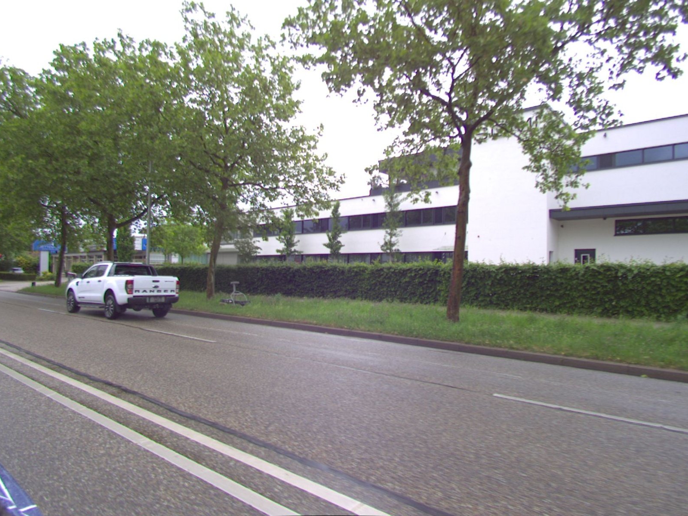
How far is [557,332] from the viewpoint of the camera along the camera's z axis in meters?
9.73

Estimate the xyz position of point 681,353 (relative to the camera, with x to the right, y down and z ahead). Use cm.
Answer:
(589, 161, 765)

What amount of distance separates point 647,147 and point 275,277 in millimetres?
21908

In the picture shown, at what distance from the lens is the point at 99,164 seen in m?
19.6

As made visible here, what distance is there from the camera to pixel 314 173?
19.5 m

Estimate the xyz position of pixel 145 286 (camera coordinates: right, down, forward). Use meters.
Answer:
(-5.60, 0.79, 11.99)

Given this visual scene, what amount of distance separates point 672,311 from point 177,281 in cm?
1399

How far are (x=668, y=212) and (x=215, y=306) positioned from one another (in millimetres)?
24082

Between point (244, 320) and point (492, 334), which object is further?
point (244, 320)

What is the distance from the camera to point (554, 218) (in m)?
25.7

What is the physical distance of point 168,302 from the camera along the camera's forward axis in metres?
12.4

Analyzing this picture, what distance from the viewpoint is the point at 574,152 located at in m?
12.1

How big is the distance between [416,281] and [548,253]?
1256cm

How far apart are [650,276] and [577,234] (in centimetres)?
1556

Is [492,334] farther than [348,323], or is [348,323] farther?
[348,323]

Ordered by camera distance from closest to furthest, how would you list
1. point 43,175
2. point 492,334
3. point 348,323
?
point 492,334 < point 348,323 < point 43,175

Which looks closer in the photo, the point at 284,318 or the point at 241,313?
the point at 284,318

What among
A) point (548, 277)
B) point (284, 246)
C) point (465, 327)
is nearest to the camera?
point (465, 327)

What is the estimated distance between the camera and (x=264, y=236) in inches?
843

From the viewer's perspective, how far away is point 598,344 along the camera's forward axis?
8327mm

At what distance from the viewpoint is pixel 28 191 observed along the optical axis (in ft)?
63.7

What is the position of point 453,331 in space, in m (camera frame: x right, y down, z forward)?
(2.54, 1.66, 10.06)

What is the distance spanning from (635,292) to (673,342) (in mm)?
4566
